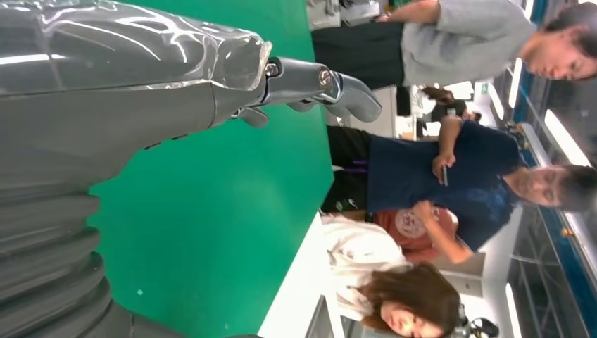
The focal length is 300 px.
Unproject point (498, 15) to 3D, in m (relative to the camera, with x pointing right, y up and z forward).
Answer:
(0.641, 0.486, 0.967)

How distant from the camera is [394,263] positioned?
1.044 metres

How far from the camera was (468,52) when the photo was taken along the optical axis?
1042mm

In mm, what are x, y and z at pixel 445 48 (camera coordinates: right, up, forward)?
(518, 415, 1060)

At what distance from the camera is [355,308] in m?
1.073

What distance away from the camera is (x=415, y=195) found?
1376 mm

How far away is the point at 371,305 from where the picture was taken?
3.455 ft

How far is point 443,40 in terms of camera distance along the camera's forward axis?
3.472 feet

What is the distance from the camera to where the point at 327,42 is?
1.121 m

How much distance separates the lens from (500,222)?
1.300 meters

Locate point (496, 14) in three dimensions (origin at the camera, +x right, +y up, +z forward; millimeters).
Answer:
(636, 491, 966)

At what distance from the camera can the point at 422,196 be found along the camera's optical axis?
4.493 ft
